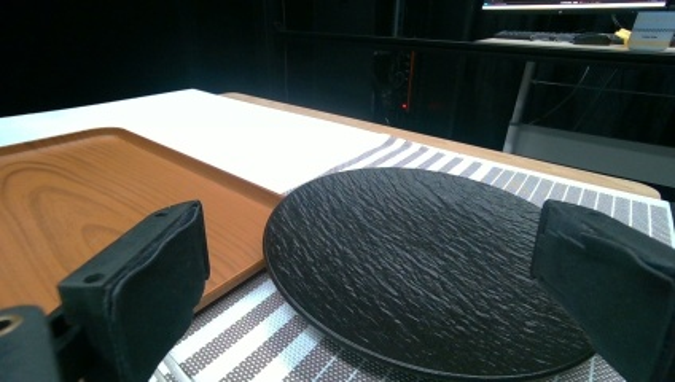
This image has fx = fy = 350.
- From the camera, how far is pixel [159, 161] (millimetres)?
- 388mm.
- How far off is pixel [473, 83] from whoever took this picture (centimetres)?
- 166.2cm.
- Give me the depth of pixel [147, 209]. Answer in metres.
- 0.295m.
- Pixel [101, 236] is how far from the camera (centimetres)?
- 25.9cm.
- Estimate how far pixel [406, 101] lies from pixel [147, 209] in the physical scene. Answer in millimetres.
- 1808mm.
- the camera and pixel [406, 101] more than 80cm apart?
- Yes.
